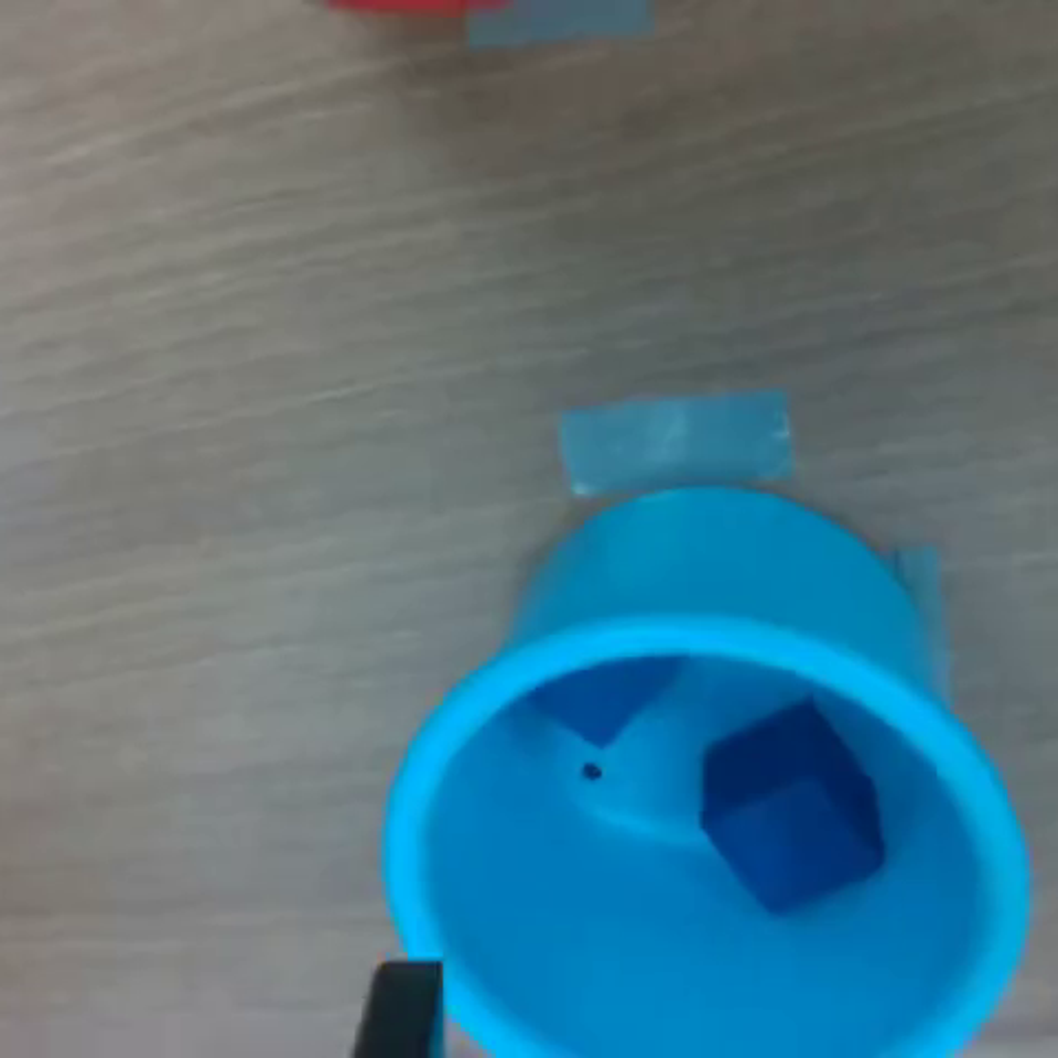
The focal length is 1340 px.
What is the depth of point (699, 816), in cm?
26.4
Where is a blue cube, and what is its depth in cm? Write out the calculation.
Location: (792, 816)
Opposite edges: (749, 728), (831, 891)
Span in pixels = √((831 − 749)² + (891 − 728)²) = 182 px
True span ≈ 3.5 cm
Distance from the camera = focal length × true span ÷ span in pixels = 1340 × 3.5 ÷ 182 = 25.8 cm
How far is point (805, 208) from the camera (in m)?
0.235
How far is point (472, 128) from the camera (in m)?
0.238
